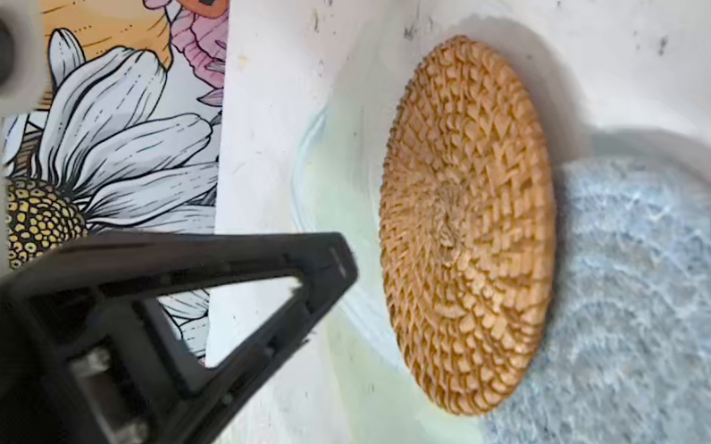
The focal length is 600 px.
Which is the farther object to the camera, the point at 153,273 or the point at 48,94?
the point at 48,94

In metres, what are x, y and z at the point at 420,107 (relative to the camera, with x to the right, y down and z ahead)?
(0.023, -0.037, 0.202)

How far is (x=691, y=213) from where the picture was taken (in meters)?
0.112

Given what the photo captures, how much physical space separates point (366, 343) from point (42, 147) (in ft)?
1.202

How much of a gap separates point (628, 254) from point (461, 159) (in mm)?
63

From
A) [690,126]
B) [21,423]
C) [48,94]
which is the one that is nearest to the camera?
[690,126]

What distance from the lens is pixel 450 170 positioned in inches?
7.25

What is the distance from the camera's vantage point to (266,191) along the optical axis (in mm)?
395

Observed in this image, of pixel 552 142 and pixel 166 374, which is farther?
pixel 166 374

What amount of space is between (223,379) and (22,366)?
47 millimetres

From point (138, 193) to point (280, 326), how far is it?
1.380 ft

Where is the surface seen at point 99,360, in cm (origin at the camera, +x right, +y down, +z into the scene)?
(-6.2, 3.1, 17.4)

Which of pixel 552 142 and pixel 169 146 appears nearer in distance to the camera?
pixel 552 142

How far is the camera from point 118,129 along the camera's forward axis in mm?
538

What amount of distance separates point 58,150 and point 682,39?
20.08 inches

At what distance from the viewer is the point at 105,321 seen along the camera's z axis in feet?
0.567

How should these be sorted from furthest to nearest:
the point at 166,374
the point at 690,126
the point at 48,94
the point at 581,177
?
the point at 48,94 → the point at 166,374 → the point at 581,177 → the point at 690,126

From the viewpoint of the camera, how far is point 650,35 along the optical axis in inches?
4.82

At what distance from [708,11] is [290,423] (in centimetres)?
32.0

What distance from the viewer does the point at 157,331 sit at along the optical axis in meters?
0.193

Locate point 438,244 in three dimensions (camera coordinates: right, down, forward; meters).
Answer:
(0.028, 0.006, 0.194)

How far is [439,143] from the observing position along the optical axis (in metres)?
0.190

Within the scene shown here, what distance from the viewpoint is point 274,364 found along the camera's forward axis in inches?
7.24
